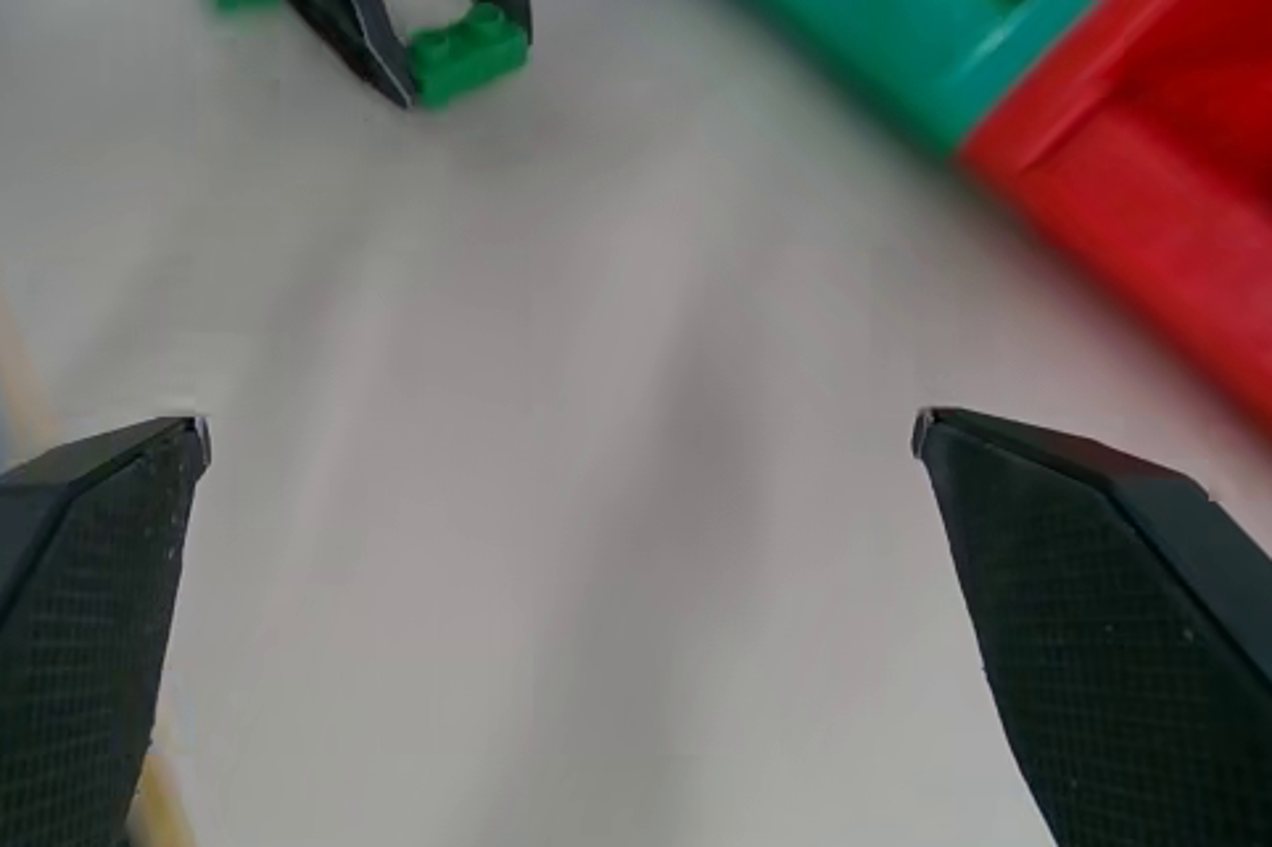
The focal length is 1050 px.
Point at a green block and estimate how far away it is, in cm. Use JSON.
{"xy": [476, 51], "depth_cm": 26.1}
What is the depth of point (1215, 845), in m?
0.062
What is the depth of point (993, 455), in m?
0.090
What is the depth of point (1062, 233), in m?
0.228
